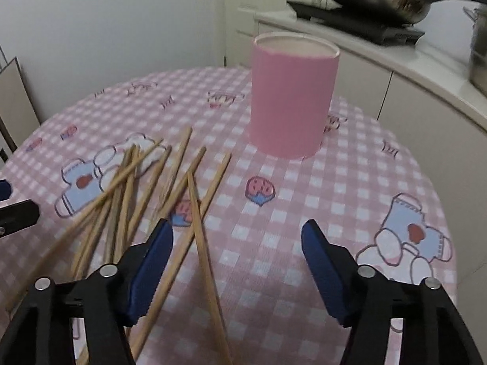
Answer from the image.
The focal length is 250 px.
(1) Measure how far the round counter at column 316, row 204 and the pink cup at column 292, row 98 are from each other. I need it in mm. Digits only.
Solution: 91
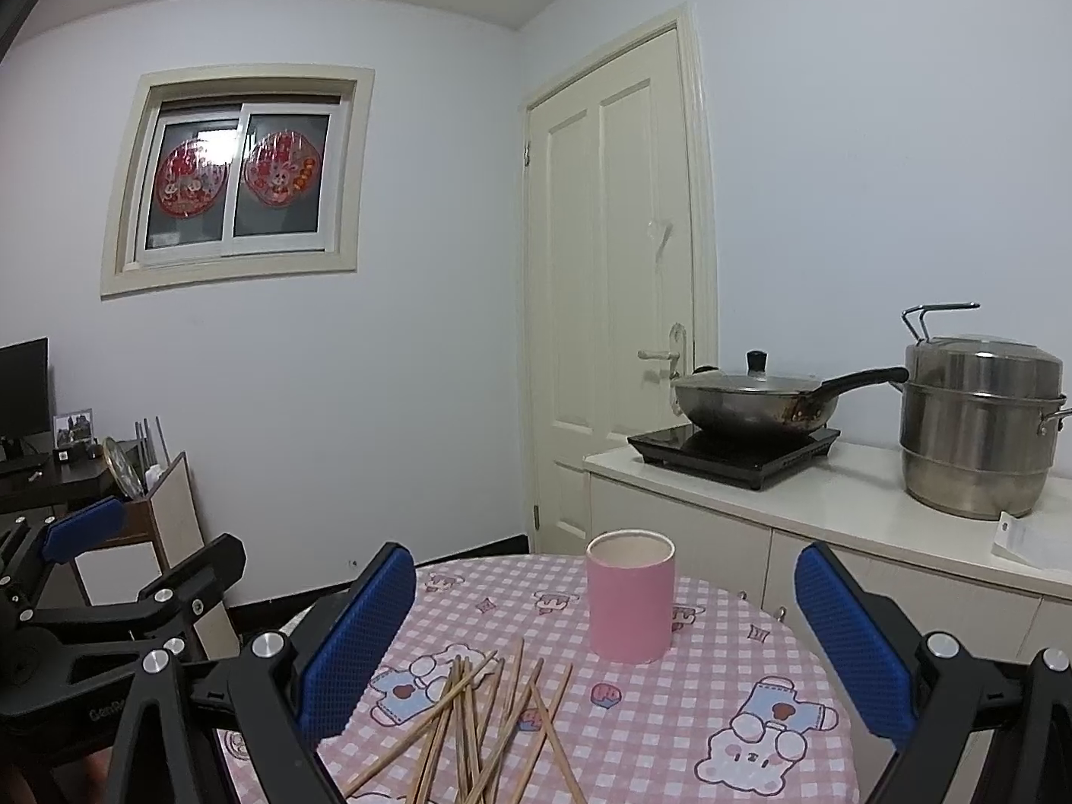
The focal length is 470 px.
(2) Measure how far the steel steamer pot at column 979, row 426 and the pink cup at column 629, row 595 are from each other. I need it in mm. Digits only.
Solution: 489
